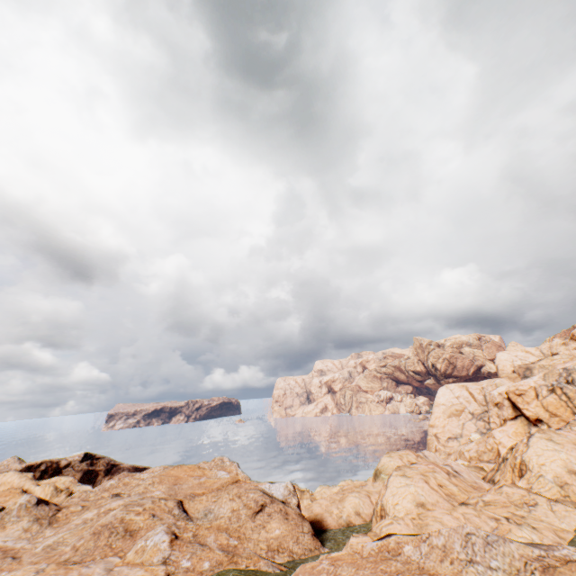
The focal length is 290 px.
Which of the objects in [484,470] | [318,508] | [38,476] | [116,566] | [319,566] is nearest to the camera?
[319,566]

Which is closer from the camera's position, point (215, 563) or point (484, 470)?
point (215, 563)

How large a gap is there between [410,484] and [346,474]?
173 ft

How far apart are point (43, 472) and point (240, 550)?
6969 centimetres

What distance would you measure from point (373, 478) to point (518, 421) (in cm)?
4080

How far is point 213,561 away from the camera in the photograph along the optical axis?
73.5ft

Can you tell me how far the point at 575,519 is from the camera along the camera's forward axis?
21156 millimetres

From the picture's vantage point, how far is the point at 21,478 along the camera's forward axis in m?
54.6

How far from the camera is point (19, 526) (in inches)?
1243

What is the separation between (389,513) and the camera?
27.6 m

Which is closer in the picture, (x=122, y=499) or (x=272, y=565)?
(x=272, y=565)

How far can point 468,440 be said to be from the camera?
3100 inches

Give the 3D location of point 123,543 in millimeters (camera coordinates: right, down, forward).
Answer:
(-14035, 21802, 24609)

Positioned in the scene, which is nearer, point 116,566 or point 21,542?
point 116,566

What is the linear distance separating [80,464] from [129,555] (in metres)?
67.4

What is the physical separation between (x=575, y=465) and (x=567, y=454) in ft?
3.83

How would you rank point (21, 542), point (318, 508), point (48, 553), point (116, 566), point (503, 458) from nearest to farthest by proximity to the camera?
point (116, 566)
point (48, 553)
point (21, 542)
point (503, 458)
point (318, 508)

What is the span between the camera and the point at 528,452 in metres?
30.5

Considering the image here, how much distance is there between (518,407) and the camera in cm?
6606

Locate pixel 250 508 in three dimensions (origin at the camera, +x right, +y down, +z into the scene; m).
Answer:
(-3.90, 23.01, 30.11)

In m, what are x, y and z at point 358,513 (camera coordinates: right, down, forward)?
(9.11, 29.09, 37.16)

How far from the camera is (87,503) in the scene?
129ft

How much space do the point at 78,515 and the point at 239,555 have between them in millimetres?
24705
